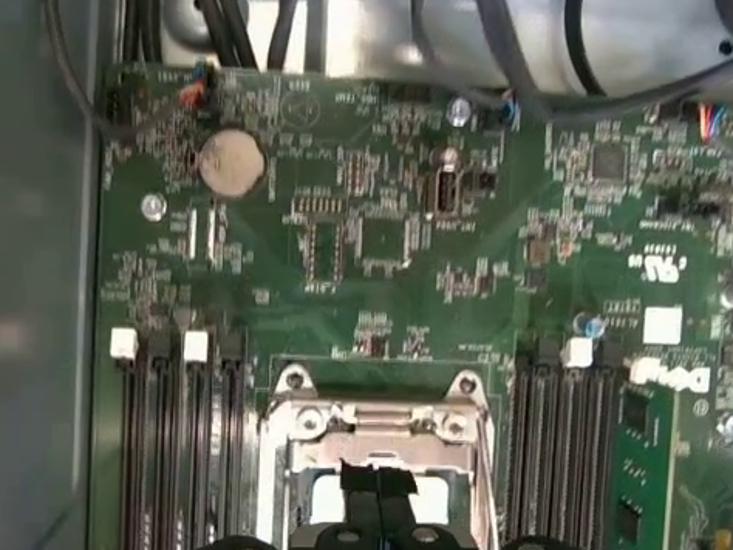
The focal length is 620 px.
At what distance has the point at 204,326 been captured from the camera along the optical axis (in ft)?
0.628

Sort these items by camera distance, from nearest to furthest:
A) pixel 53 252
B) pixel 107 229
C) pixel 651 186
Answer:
pixel 53 252, pixel 107 229, pixel 651 186

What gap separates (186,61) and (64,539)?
15.5 centimetres

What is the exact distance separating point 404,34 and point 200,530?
178 millimetres

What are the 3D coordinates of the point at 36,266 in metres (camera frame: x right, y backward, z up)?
(-0.082, -0.148, 0.002)

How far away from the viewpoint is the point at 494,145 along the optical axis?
0.660ft

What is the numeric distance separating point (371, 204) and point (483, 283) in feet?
0.147

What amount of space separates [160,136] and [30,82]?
5.1cm

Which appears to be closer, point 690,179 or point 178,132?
point 178,132

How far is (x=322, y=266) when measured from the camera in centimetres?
19.6

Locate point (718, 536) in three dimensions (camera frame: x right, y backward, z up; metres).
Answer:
(0.118, -0.212, -0.088)

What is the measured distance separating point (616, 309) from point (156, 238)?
153mm

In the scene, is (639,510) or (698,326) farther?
(698,326)

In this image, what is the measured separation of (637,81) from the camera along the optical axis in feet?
0.717

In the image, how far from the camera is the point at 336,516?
0.191 meters

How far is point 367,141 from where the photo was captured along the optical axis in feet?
0.642

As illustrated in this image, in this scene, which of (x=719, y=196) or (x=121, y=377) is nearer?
(x=121, y=377)

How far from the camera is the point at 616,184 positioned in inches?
8.15

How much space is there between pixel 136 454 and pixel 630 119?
0.637ft

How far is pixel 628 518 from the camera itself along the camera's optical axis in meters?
0.195

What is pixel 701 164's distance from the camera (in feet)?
0.690

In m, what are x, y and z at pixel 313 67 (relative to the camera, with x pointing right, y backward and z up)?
(-0.018, -0.207, 0.071)

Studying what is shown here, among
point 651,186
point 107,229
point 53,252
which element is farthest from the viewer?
point 651,186
